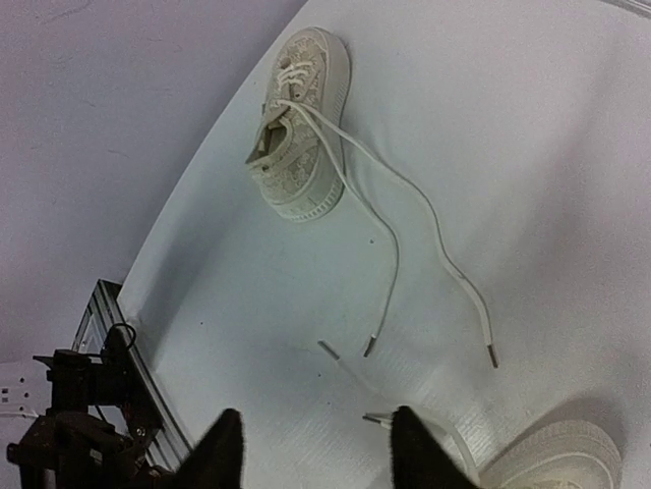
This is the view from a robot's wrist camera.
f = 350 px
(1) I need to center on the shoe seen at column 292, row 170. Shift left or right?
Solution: Left!
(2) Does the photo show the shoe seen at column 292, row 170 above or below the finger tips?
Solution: The shoe seen at column 292, row 170 appears above the finger tips in the photo.
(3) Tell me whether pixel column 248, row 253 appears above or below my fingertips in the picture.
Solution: Pixel column 248, row 253 appears above the fingertips in the picture.
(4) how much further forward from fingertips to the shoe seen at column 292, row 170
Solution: 0.24 metres in the pointing direction.
